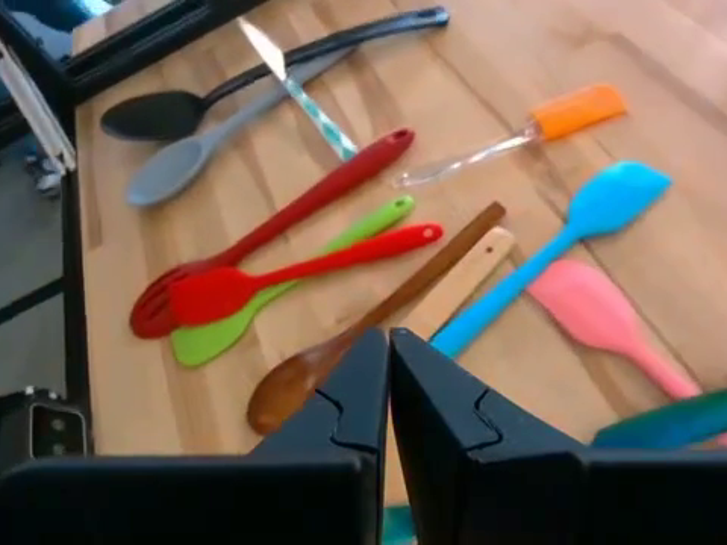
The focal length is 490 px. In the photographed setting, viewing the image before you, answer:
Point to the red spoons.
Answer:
(218, 295)

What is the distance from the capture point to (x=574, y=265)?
0.309m

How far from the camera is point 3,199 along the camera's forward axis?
6.548ft

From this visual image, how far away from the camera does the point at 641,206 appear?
1.033ft

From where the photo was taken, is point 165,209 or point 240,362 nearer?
point 240,362

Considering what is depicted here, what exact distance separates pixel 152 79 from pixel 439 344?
468 mm

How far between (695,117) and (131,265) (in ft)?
1.461

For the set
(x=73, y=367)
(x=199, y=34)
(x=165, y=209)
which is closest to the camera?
(x=73, y=367)

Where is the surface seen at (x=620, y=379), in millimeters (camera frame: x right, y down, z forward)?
(140, 58, 274)

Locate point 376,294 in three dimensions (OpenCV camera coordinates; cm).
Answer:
(0.9, 1.5, 34.1)

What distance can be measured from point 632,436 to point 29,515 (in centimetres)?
27.8

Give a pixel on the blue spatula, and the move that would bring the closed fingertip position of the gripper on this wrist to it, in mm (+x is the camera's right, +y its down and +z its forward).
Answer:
(556, 250), offset (115, -32, 208)

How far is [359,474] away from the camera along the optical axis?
0.116 feet

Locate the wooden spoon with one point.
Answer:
(370, 320)

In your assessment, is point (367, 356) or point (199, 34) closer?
point (367, 356)

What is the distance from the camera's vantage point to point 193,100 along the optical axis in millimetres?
492

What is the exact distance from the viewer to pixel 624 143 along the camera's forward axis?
344 millimetres

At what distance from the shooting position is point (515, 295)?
312mm

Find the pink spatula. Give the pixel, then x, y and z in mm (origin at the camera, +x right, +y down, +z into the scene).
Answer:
(606, 326), at (139, 31, 285)

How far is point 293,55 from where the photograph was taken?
1.536 ft

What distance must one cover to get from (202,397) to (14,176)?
226.7 centimetres
